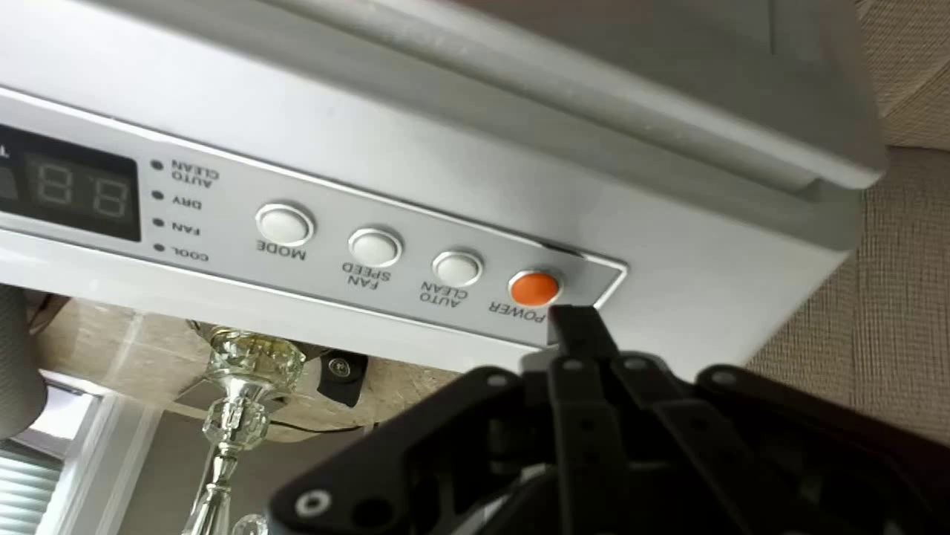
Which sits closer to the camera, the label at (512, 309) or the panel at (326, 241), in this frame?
The panel
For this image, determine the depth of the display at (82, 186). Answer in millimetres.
141 millimetres
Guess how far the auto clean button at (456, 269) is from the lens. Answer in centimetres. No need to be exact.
17 centimetres
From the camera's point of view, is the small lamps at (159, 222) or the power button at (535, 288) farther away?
The power button
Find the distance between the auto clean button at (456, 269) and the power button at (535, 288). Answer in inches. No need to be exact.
1 inch
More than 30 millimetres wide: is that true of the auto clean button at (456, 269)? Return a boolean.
False
